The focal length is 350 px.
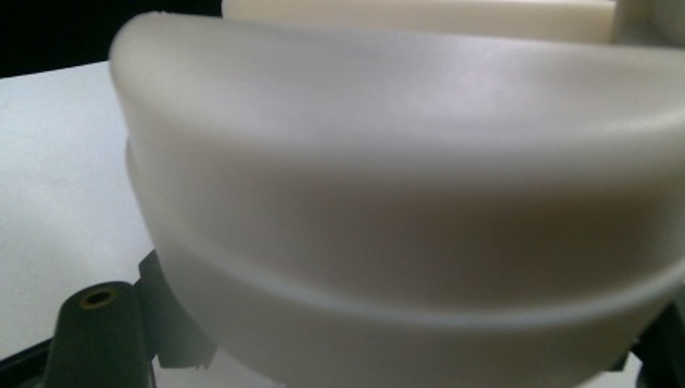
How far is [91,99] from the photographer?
298 mm

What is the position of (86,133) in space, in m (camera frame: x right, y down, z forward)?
(-0.185, -0.044, 0.253)

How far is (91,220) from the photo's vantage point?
183mm

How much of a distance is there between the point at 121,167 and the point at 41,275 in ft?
0.280

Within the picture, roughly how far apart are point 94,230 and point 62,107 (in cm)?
17.0

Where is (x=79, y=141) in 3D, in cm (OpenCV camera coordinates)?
(-18.3, -3.6, 24.3)

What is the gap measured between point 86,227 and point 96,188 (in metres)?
0.035

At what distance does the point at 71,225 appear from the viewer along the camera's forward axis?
18.0cm

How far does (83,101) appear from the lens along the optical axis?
0.293 m

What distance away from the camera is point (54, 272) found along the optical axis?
157mm

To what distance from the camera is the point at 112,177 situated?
21.4 cm

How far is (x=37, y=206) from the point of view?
19.0 cm

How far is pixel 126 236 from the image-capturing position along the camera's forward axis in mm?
176

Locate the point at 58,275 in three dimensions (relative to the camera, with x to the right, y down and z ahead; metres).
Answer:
(-0.126, 0.037, 0.155)

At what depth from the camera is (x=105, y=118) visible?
0.892ft
